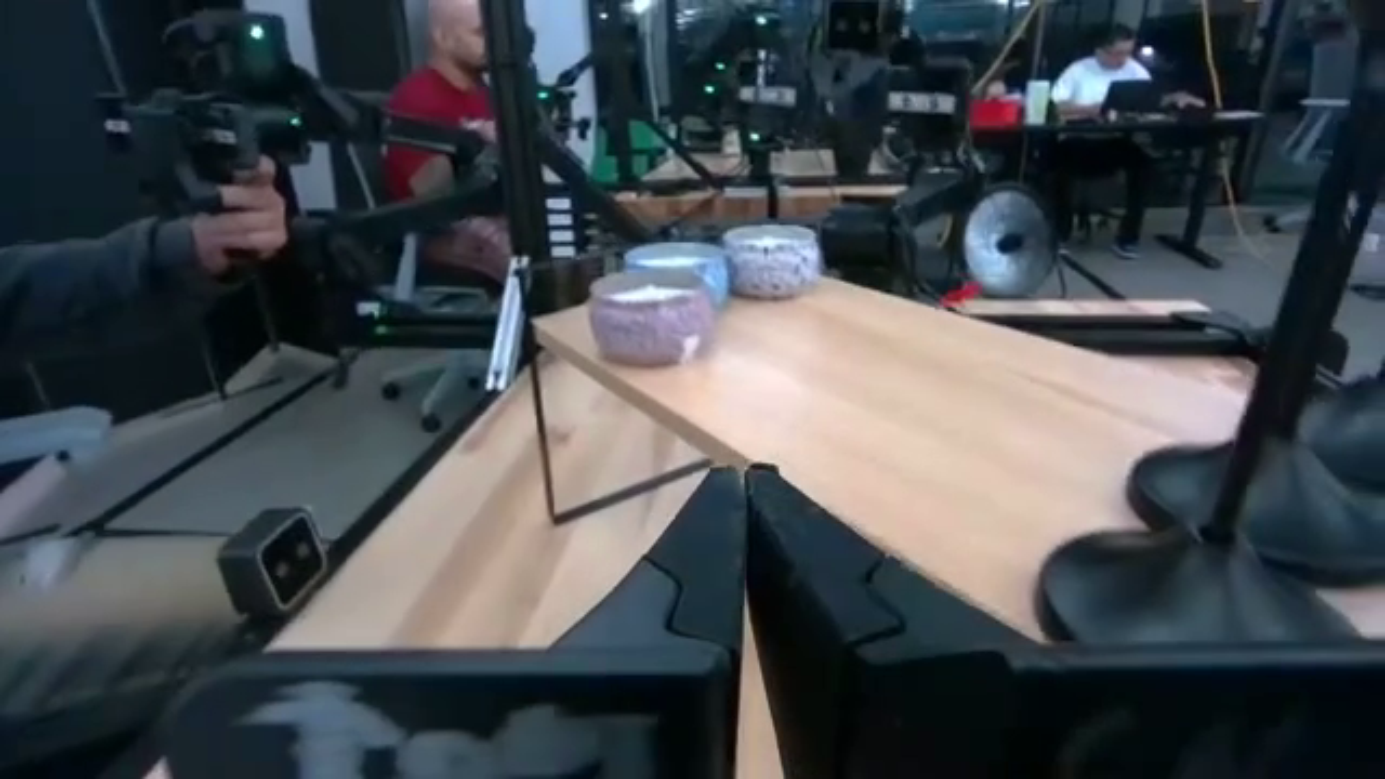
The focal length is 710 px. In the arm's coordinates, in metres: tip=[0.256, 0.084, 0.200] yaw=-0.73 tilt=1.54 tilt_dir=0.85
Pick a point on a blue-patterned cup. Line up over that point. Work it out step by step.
Blue-patterned cup: at (700, 258)
Where the gripper would land: below the image
Offset right in the image ~ -0.009 m
Offset up in the image ~ 0.311 m
Image right, in the arm's axes = (cos(yaw), sin(yaw)) = (cos(-0.73), sin(-0.73)) = (0.745, -0.667)
Image up, in the arm's axes = (-sin(yaw), cos(yaw)) = (0.667, 0.745)
Move = offset right * image right + offset up * image up = -0.009 * (0.745, -0.667) + 0.311 * (0.667, 0.745) = (0.201, 0.238) m
New position = tip + move = (0.256, 0.084) + (0.201, 0.238) = (0.457, 0.322) m
Distance to move = sqrt(0.201**2 + 0.238**2) = 0.312 m
Lined up to begin with (within 0.02 m)? 0.312 >= 0.02, so no
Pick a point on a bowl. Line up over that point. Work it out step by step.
Bowl: at (652, 312)
Where the gripper would land: below the image
Offset right in the image ~ -0.032 m
Offset up in the image ~ 0.226 m
Image right, in the arm's axes = (cos(yaw), sin(yaw)) = (cos(-0.73), sin(-0.73)) = (0.745, -0.667)
Image up, in the arm's axes = (-sin(yaw), cos(yaw)) = (0.667, 0.745)
Move = offset right * image right + offset up * image up = -0.032 * (0.745, -0.667) + 0.226 * (0.667, 0.745) = (0.127, 0.190) m
New position = tip + move = (0.256, 0.084) + (0.127, 0.190) = (0.383, 0.274) m
Distance to move = sqrt(0.127**2 + 0.190**2) = 0.229 m
Lined up to begin with (within 0.02 m)? 0.229 >= 0.02, so no
